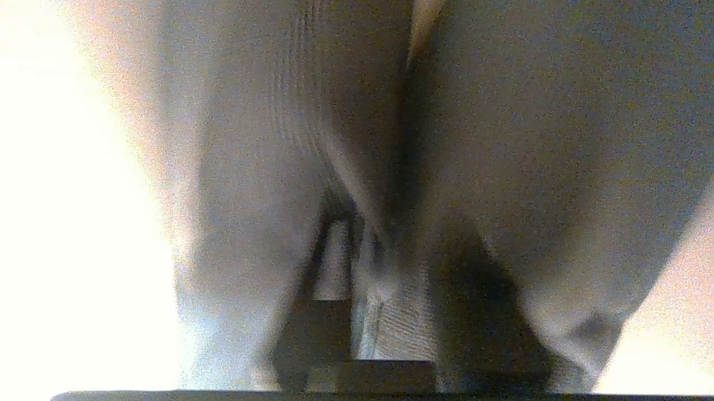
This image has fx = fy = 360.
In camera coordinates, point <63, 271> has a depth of 21 cm.
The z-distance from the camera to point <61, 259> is 21 cm.
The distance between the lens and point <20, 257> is 22 cm.
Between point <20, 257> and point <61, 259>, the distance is 3 cm.
